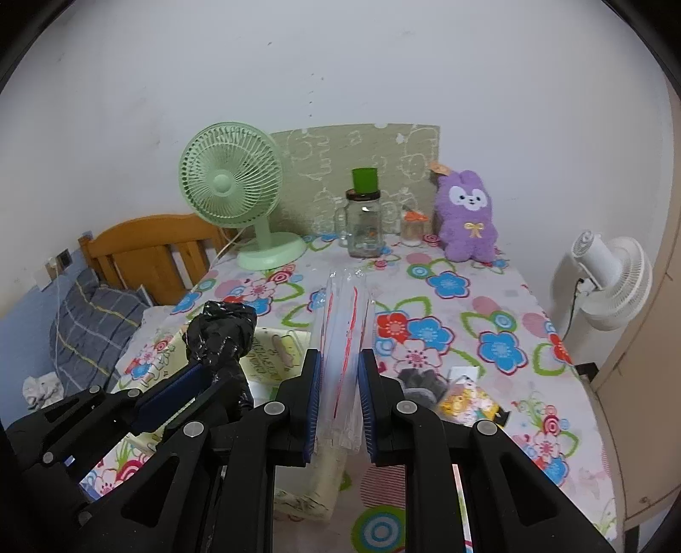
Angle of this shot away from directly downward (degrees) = 59
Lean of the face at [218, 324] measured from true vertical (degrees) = 75
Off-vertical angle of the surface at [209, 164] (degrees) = 10
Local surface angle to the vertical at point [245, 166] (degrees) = 1
